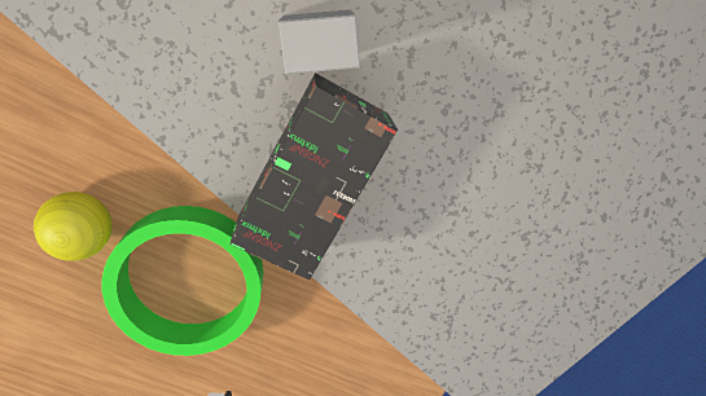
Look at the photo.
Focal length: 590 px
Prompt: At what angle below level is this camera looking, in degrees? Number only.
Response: 70

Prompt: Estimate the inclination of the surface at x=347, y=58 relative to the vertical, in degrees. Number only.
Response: 90

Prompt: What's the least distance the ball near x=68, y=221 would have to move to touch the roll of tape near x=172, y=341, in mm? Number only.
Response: 5

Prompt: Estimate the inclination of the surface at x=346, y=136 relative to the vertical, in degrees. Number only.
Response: 90

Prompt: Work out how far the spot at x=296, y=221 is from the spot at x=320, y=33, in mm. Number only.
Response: 105

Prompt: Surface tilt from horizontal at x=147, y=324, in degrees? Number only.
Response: 90

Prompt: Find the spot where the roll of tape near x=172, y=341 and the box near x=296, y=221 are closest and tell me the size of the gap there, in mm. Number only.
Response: 5

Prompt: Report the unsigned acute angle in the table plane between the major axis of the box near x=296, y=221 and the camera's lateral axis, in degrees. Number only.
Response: 61

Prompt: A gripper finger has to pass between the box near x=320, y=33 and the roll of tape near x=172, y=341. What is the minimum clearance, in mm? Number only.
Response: 105

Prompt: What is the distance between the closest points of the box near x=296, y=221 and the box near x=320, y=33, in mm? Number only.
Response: 8

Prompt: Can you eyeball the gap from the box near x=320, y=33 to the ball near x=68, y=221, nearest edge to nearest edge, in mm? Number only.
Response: 136

